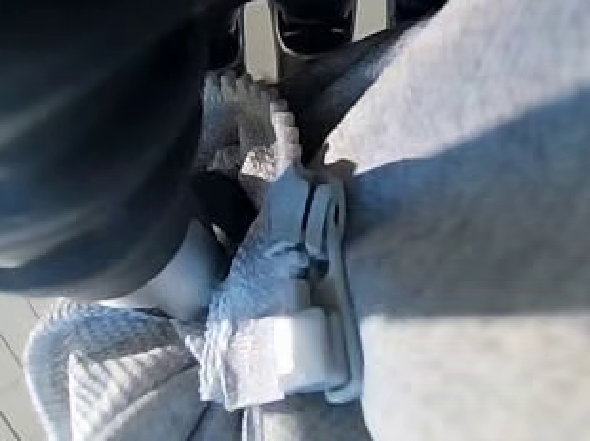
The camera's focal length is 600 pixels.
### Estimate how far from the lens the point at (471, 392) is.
Approximately 7.3 cm.

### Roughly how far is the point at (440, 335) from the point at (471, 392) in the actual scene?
Somewhere around 1.0 cm.

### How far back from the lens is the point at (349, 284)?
Depth: 8.8 cm.

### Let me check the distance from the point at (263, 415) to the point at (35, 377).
About 5.6 cm, straight-line.

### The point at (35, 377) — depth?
Depth: 11.7 cm.

